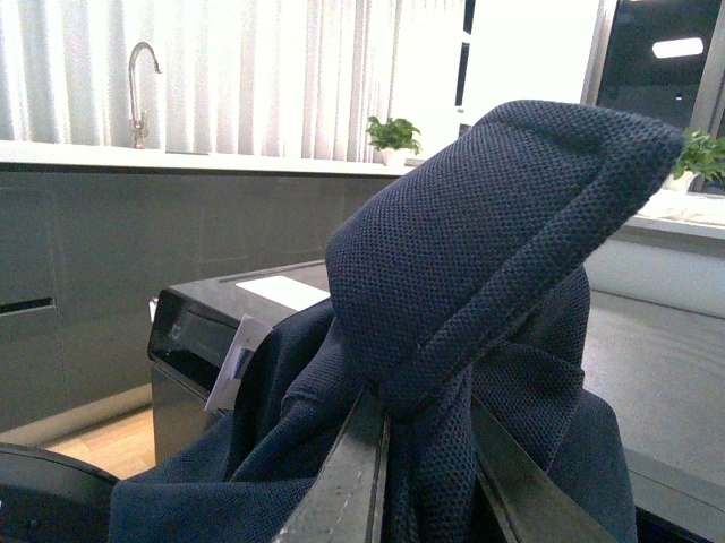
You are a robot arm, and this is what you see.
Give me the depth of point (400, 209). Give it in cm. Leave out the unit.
8.0
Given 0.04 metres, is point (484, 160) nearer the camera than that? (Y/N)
N
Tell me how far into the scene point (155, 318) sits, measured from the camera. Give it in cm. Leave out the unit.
57.3
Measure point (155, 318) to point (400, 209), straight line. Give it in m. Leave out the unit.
0.566
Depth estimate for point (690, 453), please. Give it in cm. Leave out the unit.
32.0
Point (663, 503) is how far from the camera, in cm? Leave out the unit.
26.1
